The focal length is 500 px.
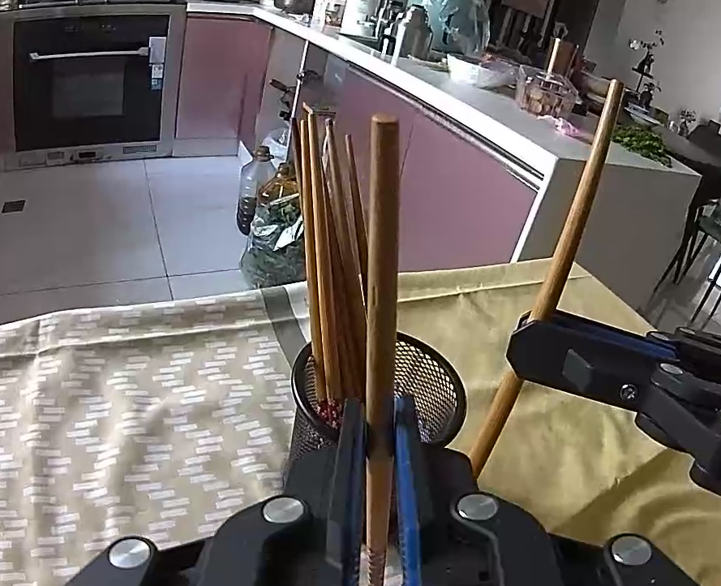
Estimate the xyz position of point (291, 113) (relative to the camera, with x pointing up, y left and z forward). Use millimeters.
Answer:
(694, 270, 1839)

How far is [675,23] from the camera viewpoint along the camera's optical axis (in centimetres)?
381.6

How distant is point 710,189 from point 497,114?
1.816 meters

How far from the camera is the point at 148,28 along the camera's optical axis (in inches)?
74.70

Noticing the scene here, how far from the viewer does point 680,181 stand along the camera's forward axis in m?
0.993

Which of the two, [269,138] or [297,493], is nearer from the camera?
[297,493]

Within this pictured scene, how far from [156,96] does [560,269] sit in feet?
7.925

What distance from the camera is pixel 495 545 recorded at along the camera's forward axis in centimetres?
7.0

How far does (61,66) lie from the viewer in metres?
1.807

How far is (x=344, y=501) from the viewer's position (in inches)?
3.32

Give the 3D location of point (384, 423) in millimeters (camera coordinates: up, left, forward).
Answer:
(-30, -5, 114)

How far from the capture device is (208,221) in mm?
1939

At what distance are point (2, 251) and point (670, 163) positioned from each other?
213.0 cm

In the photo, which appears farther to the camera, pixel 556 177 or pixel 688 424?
pixel 556 177

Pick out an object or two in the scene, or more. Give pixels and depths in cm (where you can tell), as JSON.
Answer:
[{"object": "oven", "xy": [91, 81], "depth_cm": 192.7}, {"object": "table", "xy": [46, 410], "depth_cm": 28.5}, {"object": "patterned cloth", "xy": [111, 434], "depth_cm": 28.9}, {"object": "black mesh cup", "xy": [427, 385]}]

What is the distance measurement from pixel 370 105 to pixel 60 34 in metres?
1.575

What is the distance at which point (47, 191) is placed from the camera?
188.0cm
